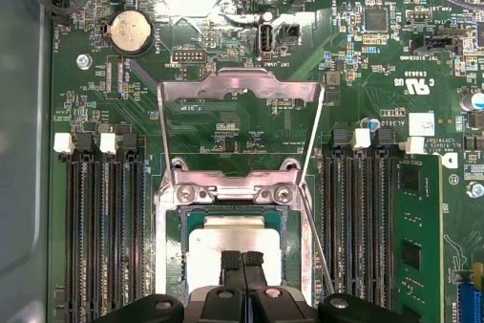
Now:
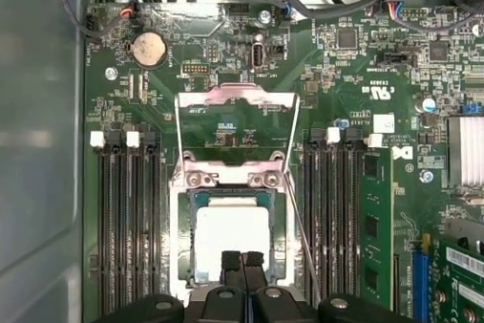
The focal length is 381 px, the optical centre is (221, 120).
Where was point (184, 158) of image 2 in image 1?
[174, 166]
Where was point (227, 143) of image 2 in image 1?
[228, 149]
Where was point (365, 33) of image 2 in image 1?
[397, 13]
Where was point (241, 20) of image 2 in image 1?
out of view
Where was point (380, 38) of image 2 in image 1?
[416, 19]
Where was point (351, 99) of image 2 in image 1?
[382, 94]
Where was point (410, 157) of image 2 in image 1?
[454, 166]
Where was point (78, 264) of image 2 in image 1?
[41, 299]
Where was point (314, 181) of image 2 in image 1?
[336, 195]
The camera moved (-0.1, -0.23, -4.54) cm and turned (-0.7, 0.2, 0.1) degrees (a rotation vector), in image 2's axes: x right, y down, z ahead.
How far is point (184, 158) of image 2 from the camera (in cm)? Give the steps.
Same point in image 1: (174, 166)
Lens distortion: small
With the camera's turn undone = (174, 166) rotated by (0.7, -0.2, -0.1) degrees = (173, 161)
Shift in x = 173 - 184 = -11 px
Pixels from centre = 173 - 221 = -48 px
Depth = (focal length * move right - pixels from centre * move ahead) / shift = (381 * (-0.1) - (-48) * (-4.54)) / (-11) = (-38.1 - 217.92) / (-11) = -256.02 / (-11) = 23.3 cm
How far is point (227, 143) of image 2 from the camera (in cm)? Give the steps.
Same point in image 1: (228, 149)
Lens distortion: small
With the camera's turn undone = (228, 149) rotated by (0.7, -0.2, -0.1) degrees = (227, 144)
Shift in y = 144 - 143 = 1 px, too small to triangulate
Depth by eye ~ 23.2 cm
